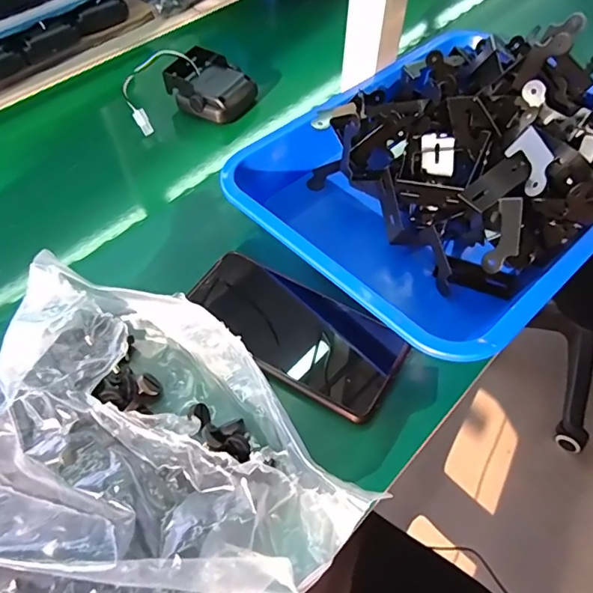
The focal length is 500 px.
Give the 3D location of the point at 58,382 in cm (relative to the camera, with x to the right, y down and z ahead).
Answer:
(-12.2, 4.4, 25.6)

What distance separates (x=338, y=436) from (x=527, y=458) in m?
0.92

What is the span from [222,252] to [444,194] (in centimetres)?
19.1

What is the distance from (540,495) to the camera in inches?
40.75

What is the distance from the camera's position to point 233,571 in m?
0.23

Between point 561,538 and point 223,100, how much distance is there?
3.347ft

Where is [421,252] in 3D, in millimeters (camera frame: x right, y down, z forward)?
(103, -36, 410)

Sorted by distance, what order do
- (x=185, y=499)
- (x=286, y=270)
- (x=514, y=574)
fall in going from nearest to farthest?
1. (x=185, y=499)
2. (x=286, y=270)
3. (x=514, y=574)

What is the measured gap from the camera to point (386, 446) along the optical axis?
1.070 ft

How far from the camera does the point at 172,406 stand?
0.34 metres

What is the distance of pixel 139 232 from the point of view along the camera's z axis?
0.45 meters

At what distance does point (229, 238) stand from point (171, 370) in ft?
0.45

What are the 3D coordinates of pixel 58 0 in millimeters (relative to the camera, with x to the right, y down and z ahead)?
(-264, -329, 556)

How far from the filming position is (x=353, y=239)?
43.1 cm

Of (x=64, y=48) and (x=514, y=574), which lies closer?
(x=64, y=48)

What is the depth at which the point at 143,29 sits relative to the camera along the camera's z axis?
0.64 meters

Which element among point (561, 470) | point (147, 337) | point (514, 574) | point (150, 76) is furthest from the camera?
point (561, 470)

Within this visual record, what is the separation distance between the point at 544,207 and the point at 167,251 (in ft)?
1.02

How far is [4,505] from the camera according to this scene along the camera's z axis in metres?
0.25

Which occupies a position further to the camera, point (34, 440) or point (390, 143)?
point (390, 143)

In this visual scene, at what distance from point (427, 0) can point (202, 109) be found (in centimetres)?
49.9

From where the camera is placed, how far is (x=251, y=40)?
667 mm
